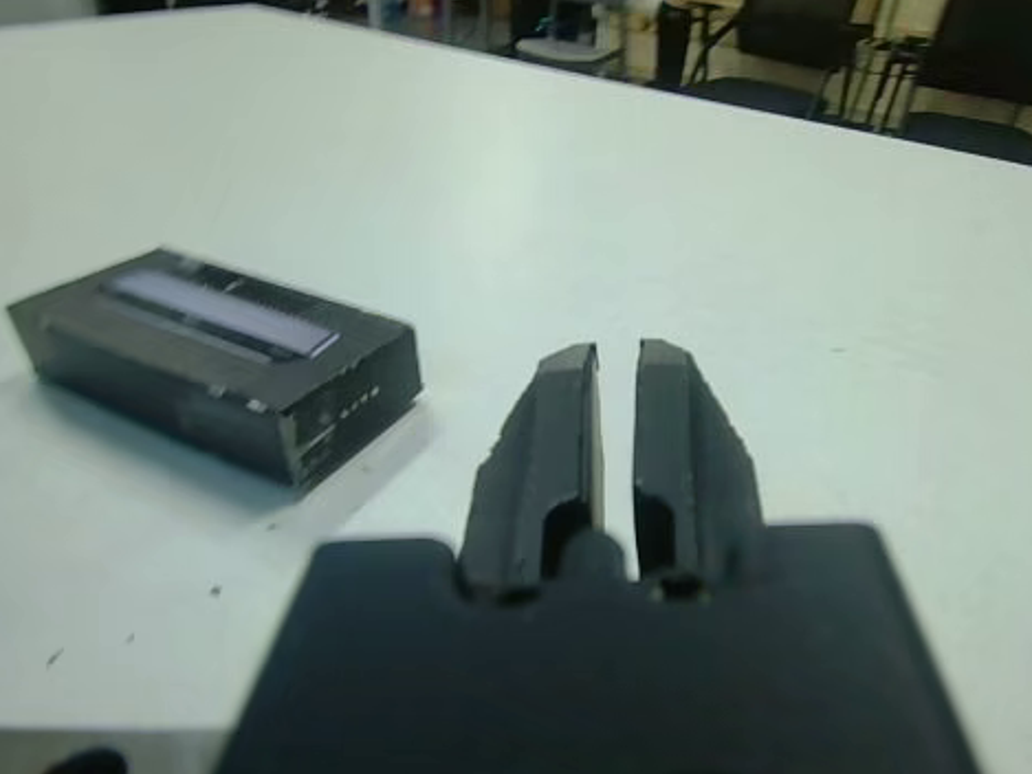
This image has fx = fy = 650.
object length the box at column 280, row 379:
0.120 meters
